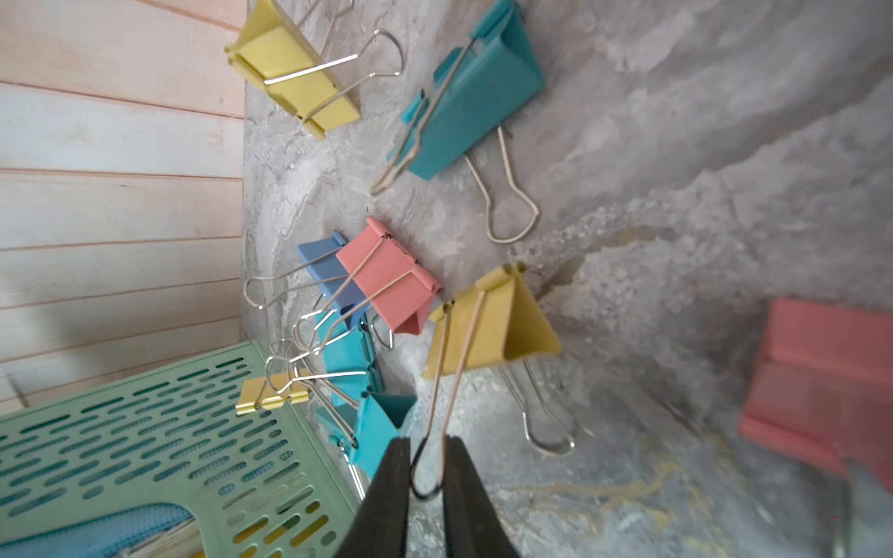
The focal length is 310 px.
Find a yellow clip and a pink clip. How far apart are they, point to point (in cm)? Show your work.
Yellow clip: at (271, 51), depth: about 11.4 cm
Pink clip: at (401, 303), depth: about 13.0 cm
Offset in the image plane: about 9.8 cm
Depth offset = 13.0 - 11.4 = 1.6 cm
Straight-line distance = sqrt(offset in the image plane^2 + depth offset^2) = sqrt(9.8^2 + 1.6^2) = 9.9 cm
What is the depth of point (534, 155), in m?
0.10
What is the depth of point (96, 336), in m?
0.38
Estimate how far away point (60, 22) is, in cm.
21.4
